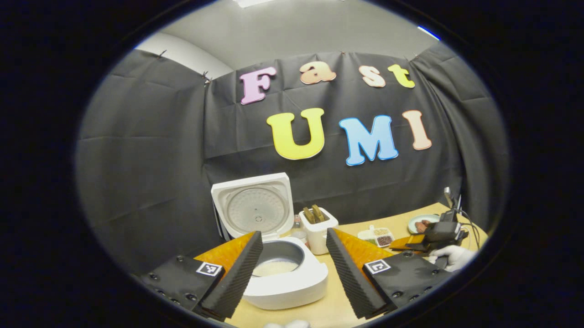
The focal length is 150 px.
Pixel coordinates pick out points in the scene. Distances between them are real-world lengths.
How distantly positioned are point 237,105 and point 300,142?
0.57m

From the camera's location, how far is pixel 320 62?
2.775ft

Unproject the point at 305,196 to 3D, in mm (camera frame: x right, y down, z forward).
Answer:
(90, 220, 894)

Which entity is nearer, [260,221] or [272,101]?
[260,221]

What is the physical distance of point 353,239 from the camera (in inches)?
4.28

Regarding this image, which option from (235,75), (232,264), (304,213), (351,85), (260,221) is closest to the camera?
(232,264)

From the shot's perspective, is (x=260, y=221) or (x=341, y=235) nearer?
(x=341, y=235)

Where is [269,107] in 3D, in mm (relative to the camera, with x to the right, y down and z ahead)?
(-151, -450, 914)

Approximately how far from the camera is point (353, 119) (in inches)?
32.46

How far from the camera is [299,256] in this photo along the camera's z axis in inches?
16.96

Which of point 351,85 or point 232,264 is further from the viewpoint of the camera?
point 351,85

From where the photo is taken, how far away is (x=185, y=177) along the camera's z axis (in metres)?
0.76

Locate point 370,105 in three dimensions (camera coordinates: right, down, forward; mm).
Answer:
(541, -468, 809)

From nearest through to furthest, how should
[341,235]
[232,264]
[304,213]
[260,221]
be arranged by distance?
[232,264] < [341,235] < [260,221] < [304,213]

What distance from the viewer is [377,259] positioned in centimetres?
6.9

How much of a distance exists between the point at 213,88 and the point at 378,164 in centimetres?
146.9

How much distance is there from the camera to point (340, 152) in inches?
33.55

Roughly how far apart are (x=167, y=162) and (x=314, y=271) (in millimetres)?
942

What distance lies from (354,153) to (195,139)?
1.10 metres

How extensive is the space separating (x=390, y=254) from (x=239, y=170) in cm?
96.9

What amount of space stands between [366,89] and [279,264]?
1282mm

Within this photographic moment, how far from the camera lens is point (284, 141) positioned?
0.90m

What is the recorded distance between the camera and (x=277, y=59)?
2.985 ft
